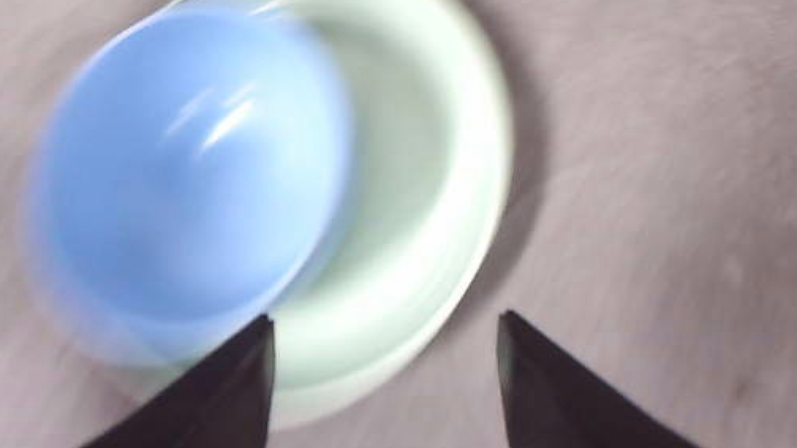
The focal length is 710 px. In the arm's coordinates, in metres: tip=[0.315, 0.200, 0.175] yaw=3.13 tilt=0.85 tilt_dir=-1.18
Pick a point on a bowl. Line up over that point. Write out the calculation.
Bowl: pixel (187, 178)
Where the gripper would land: (551, 400)
Error right in the image: about -0.147 m
Error up in the image: about 0.094 m
Image right, in the arm's axes = (cos(yaw), sin(yaw)) = (cos(3.13), sin(3.13)) = (-1.000, 0.012)
Image up, in the arm's axes = (-sin(yaw), cos(yaw)) = (-0.012, -1.000)
Move = error right * image right + error up * image up = -0.147 * (-1.000, 0.012) + 0.094 * (-0.012, -1.000) = (0.146, -0.096) m
Goal = tip + move = (0.315, 0.200) + (0.146, -0.096) = (0.461, 0.104) m
Distance to move = sqrt(0.146^2 + (-0.096)^2) = 0.175 m
Lined up already (within 0.02 m)? 0.175 >= 0.02, so no
